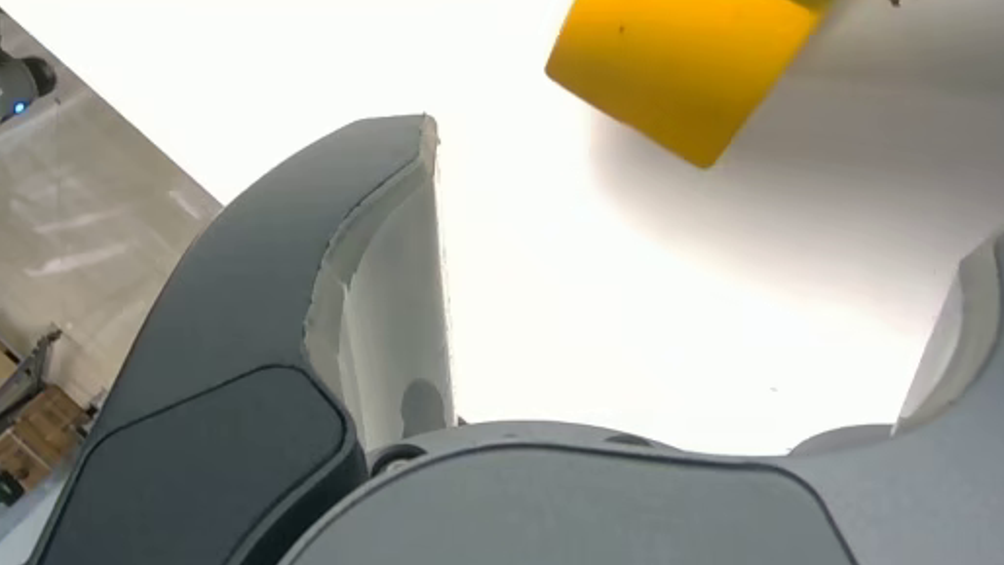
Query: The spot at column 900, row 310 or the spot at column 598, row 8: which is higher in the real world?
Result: the spot at column 598, row 8
